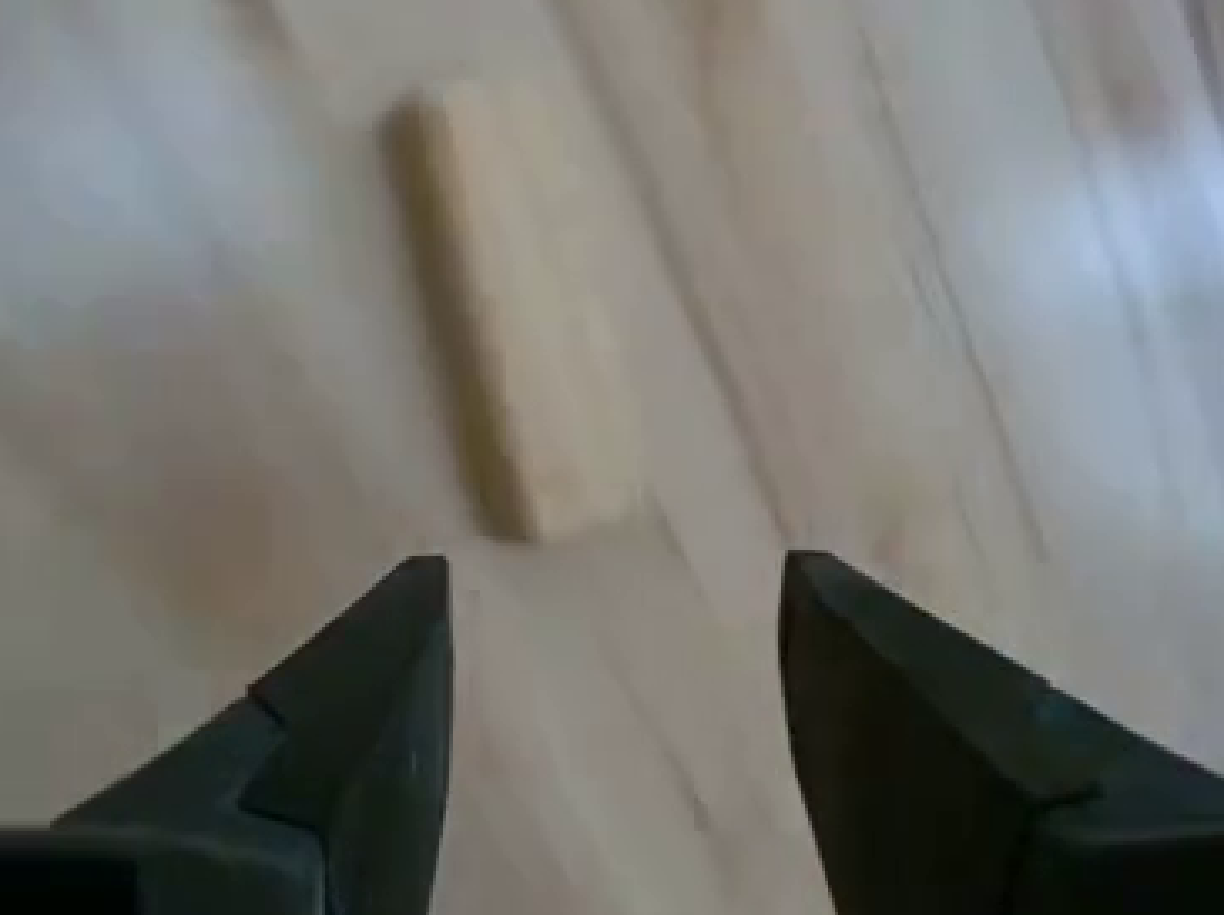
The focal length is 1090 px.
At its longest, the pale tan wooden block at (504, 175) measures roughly 8.4 cm.
